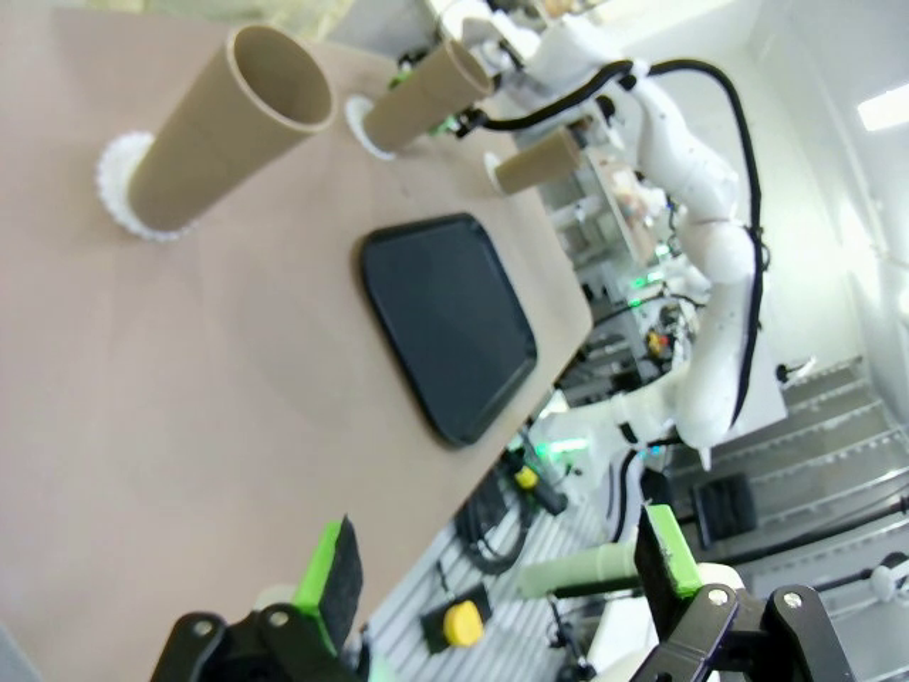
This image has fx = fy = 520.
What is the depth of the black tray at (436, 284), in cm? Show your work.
Real span ≈ 26.4 cm
Edges: (409, 225), (496, 413)
Apparent span = √((496 - 409)² + (413 - 225)²) = 207 px
Distance from the camera = focal length · real span / apparent span = 520 · 26.4 / 207 = 66.3 cm
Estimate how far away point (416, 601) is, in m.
0.647
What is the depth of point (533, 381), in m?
0.800
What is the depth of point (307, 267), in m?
0.471
